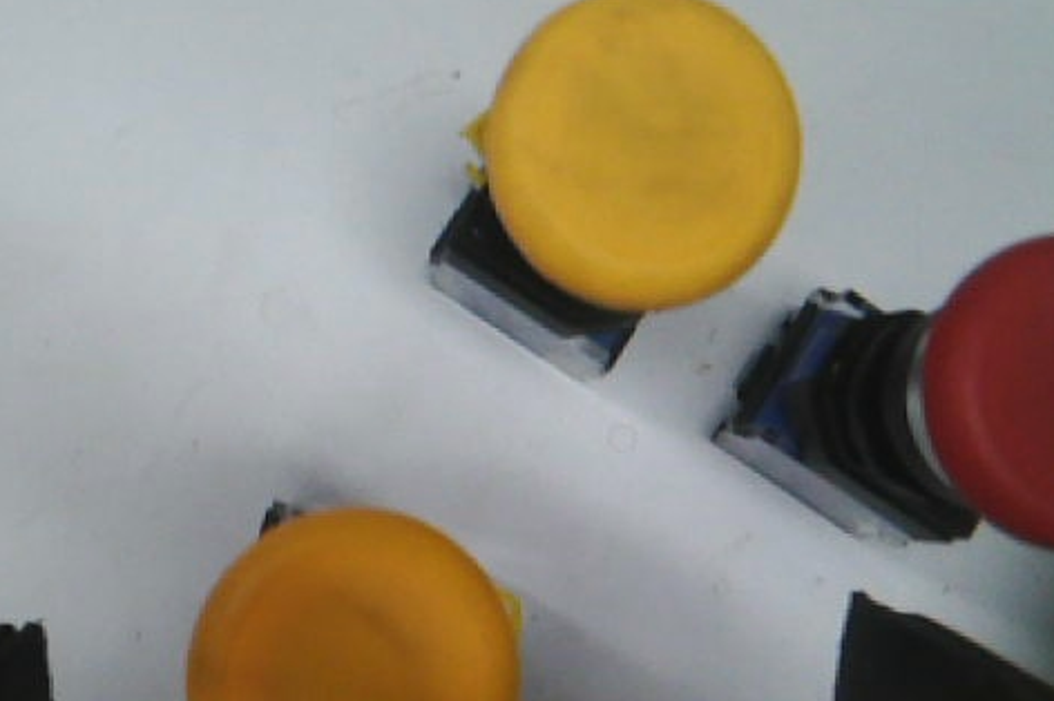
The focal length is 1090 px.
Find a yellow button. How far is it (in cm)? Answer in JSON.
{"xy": [356, 666], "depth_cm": 12.4}
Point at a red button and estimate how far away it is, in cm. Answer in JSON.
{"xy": [1039, 367], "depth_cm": 13.4}
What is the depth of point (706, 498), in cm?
20.6
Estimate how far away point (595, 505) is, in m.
0.20
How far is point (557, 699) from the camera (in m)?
0.20
